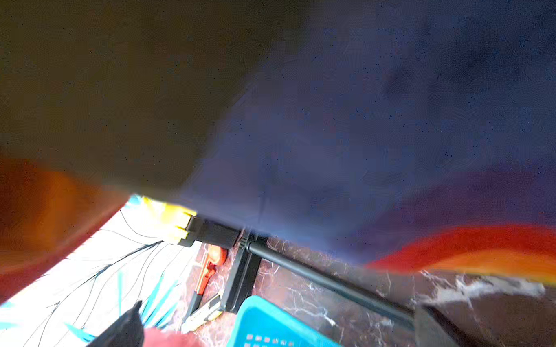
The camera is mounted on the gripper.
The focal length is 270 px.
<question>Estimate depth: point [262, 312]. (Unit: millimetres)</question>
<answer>About 369 millimetres</answer>
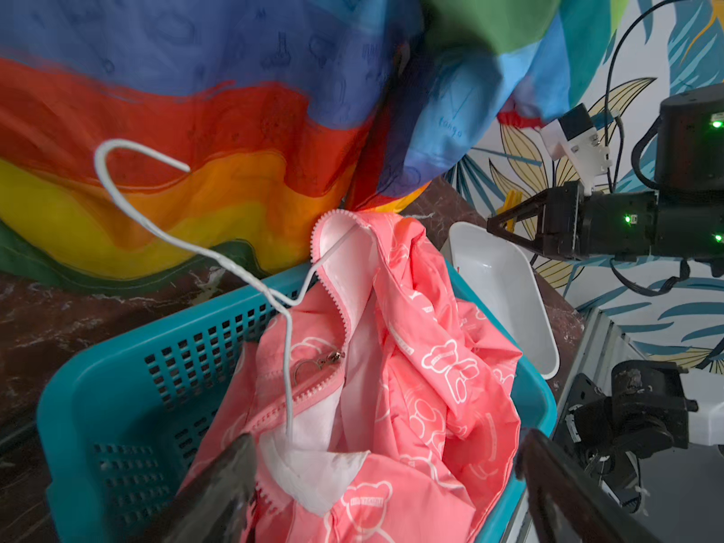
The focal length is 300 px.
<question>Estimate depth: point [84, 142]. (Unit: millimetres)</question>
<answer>About 190 millimetres</answer>
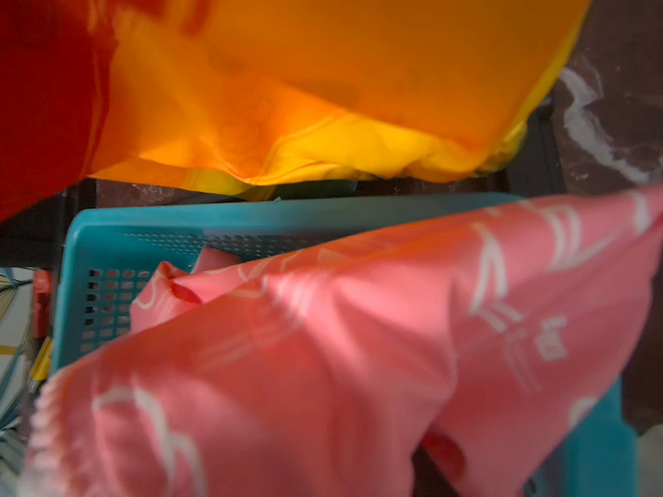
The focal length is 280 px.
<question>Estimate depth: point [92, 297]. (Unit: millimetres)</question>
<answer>About 246 millimetres</answer>
